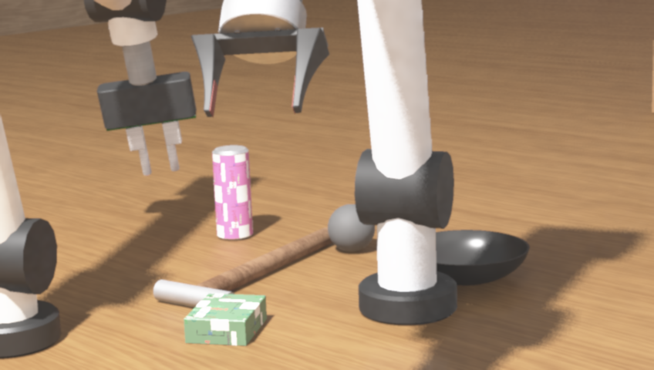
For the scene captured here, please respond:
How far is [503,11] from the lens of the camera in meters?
4.898

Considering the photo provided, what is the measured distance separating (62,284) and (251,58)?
0.698m

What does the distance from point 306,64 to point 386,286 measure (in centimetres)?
52.4

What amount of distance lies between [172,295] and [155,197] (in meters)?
0.583

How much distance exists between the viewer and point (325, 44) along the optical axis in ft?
3.331

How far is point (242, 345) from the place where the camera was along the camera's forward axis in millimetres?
1397

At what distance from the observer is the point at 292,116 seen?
2.810 m

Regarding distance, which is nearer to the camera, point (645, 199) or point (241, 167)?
point (241, 167)

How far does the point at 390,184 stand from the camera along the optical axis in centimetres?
142.1

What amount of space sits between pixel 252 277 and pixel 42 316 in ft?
0.999

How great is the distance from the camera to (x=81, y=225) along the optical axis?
6.356 ft

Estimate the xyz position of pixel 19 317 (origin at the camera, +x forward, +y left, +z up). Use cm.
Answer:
(140.1, 34.7, -15.0)

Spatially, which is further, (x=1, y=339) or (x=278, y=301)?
(x=278, y=301)

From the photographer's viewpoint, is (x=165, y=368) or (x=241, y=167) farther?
(x=241, y=167)

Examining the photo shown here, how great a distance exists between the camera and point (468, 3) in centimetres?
530.0

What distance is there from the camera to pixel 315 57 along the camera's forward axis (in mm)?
1007

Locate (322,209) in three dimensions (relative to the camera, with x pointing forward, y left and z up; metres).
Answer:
(1.981, 0.007, -0.039)
